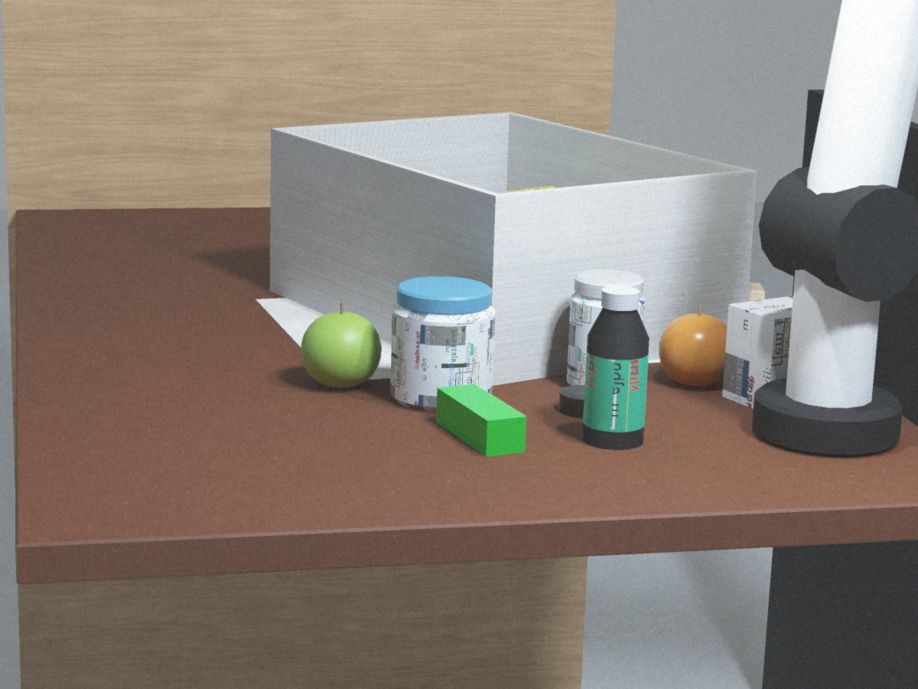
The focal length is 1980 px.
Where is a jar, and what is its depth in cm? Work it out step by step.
Position in the image: (441, 338)
Edge pixels: (392, 343), (493, 345)
Apparent size = √((493 − 392)² + (345 − 343)²) = 101 px
Real size ≈ 8.6 cm
Depth = focal length × real size ÷ apparent size = 1980 × 8.6 ÷ 101 = 168.6 cm
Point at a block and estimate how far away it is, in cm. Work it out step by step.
Position in the image: (481, 419)
Edge pixels: (466, 442), (494, 397)
Apparent size = √((494 − 466)² + (442 − 397)²) = 53 px
Real size ≈ 4.5 cm
Depth = focal length × real size ÷ apparent size = 1980 × 4.5 ÷ 53 = 168.1 cm
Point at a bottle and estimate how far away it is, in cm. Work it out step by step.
Position in the image: (616, 373)
Edge pixels: (612, 449), (620, 287)
Apparent size = √((620 − 612)² + (449 − 287)²) = 162 px
Real size ≈ 13.0 cm
Depth = focal length × real size ÷ apparent size = 1980 × 13.0 ÷ 162 = 158.9 cm
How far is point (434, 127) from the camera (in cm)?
211.8
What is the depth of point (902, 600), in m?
2.379
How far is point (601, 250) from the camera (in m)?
1.777
